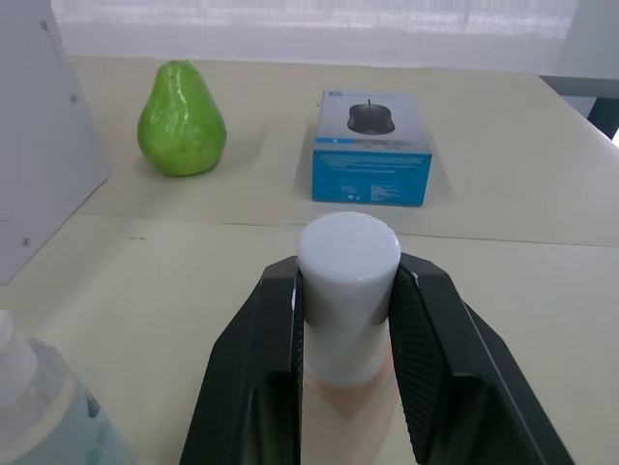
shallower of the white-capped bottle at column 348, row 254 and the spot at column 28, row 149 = the white-capped bottle at column 348, row 254
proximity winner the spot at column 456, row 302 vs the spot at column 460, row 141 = the spot at column 456, row 302
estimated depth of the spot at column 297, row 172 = 33.3 centimetres
